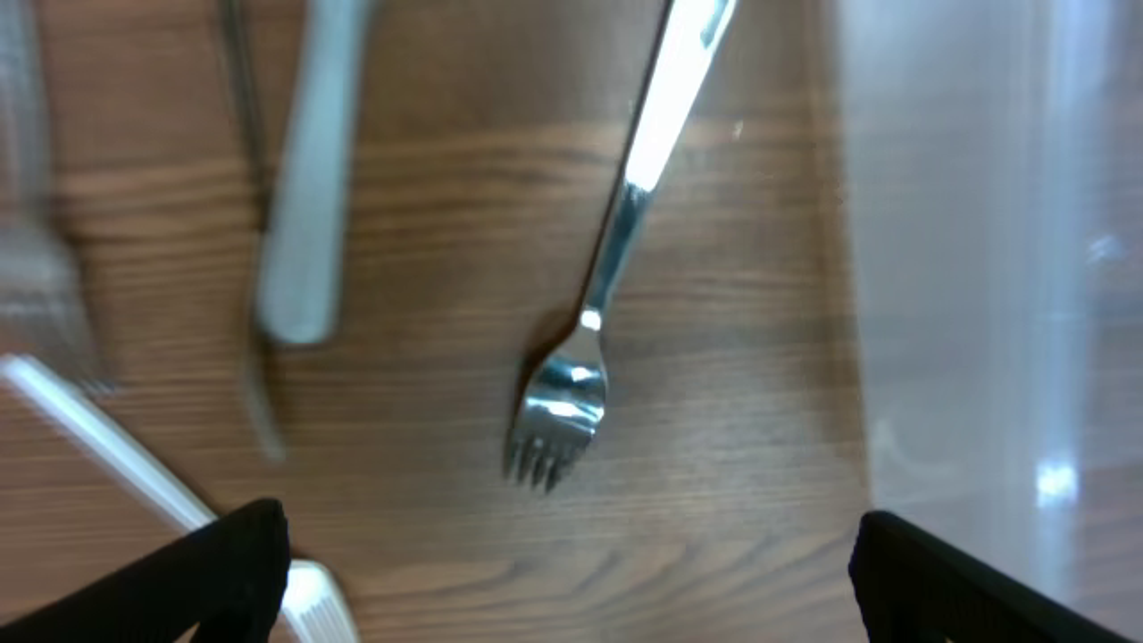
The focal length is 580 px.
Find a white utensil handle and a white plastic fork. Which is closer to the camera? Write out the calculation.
White utensil handle: at (299, 288), depth: about 18.8 cm
White plastic fork: at (315, 609), depth: about 23.7 cm
Comparison: 18.8 < 23.7
Closer to the camera: white utensil handle
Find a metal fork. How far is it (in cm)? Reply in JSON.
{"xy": [565, 390], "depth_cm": 20.1}
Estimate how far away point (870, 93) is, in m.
0.172
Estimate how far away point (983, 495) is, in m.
0.222
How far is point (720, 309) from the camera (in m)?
0.195
